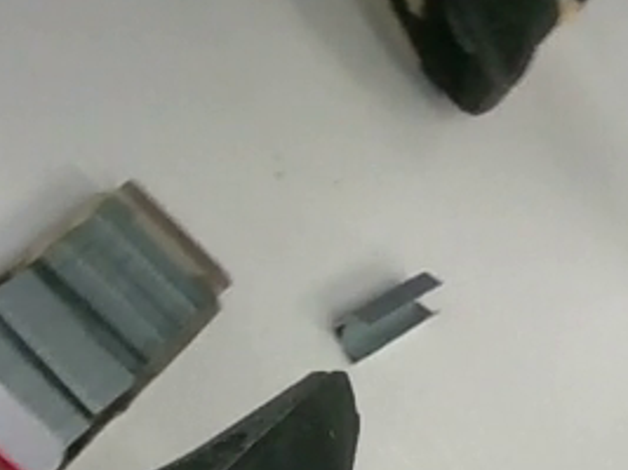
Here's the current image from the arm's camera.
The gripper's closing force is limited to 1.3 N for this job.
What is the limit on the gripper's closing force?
1.3 N

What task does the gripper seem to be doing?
Probably picking up the loose metal strip

Estimate the distance between the camera and the staples at column 391, row 313. Report lengths in mm.
That's 314 mm.

How far from the camera would you say point column 379, row 318 is? Report lengths in mm.
It's 311 mm away.

Need the farther of point column 582, row 301 and point column 372, row 381 from the camera.
That would be point column 582, row 301.

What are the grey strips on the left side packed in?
An open box

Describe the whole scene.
An open box packed with grey metal strips that look like staples sits at the left on a plain white surface. A short, separate U-shaped strip lies by itself near the middle. Dark gripper fingers show at the top and bottom edges.

Tell me how far into the scene point column 495, row 332 sits, measured from the camera. Report lengths in mm.
Somewhere near 348 mm.

